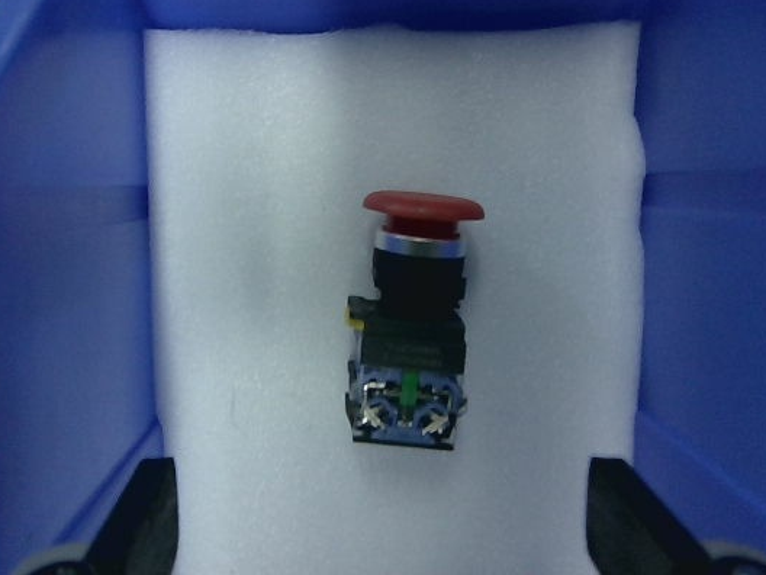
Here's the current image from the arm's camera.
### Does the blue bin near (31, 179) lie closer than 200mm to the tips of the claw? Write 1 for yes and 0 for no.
1

